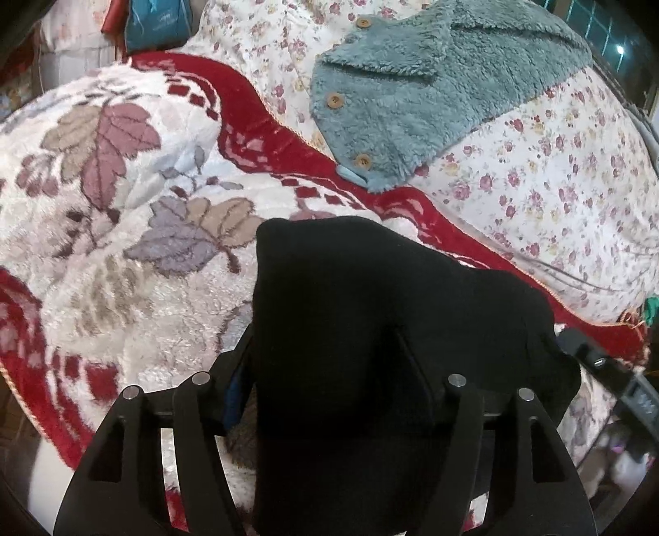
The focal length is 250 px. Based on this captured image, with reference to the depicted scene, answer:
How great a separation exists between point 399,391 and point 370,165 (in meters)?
0.341

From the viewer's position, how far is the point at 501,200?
337mm

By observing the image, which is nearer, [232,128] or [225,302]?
[225,302]

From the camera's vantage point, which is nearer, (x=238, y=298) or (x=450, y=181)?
(x=238, y=298)

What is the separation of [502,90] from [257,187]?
43.8 cm

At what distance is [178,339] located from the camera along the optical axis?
0.134 m

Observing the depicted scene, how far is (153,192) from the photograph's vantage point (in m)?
0.217

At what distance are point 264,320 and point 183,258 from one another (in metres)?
0.116

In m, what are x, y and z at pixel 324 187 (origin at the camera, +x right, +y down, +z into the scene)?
(-0.002, -0.101, 0.301)

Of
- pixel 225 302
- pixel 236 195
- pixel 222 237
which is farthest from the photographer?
pixel 236 195

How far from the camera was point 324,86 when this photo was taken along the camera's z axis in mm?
326

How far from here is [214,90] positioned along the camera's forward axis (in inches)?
10.48

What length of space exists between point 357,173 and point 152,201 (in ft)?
0.908

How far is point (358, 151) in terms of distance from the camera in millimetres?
357

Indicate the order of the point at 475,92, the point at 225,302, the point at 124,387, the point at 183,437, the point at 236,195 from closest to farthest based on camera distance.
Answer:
the point at 183,437
the point at 124,387
the point at 225,302
the point at 236,195
the point at 475,92

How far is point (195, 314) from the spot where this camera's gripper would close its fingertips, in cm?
8.7

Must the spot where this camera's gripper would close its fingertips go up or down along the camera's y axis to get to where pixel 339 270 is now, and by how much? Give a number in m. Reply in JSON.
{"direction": "up", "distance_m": 0.034}

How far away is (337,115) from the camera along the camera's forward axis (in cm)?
34.4

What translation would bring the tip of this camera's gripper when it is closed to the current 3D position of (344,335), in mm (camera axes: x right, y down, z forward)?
(8, -7, -27)

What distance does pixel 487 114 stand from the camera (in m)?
0.293

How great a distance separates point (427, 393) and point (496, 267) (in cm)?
33.8

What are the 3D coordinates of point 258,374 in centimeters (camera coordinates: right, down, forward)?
(-2.7, 4.2, 9.3)

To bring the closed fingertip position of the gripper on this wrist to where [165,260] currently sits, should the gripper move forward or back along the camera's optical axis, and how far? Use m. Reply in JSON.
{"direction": "forward", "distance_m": 0.039}

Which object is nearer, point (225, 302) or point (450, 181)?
point (225, 302)

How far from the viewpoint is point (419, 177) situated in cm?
36.4

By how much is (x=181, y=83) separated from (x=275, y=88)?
0.576 ft

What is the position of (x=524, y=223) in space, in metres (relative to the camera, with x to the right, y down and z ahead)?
(0.345, -0.081, 0.337)
